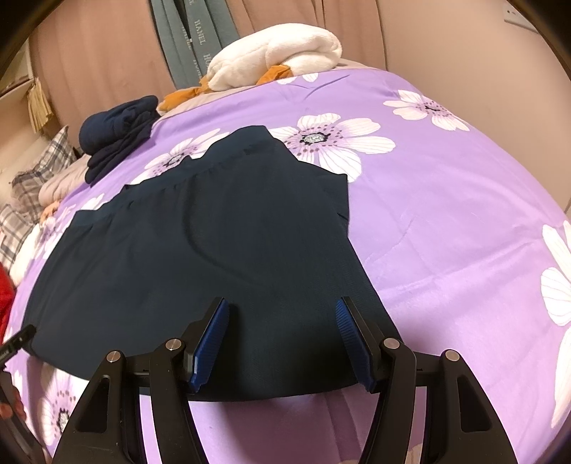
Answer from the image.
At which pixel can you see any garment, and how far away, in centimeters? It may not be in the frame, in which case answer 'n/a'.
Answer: (200, 257), 15 cm
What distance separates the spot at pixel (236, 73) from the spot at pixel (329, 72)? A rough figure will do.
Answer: The distance separating the spot at pixel (236, 73) and the spot at pixel (329, 72) is roughly 30 cm.
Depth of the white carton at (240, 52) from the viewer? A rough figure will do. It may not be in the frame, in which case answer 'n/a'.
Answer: n/a
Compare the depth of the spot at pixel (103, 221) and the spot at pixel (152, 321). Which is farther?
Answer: As for the spot at pixel (103, 221) and the spot at pixel (152, 321), the farther away is the spot at pixel (103, 221).
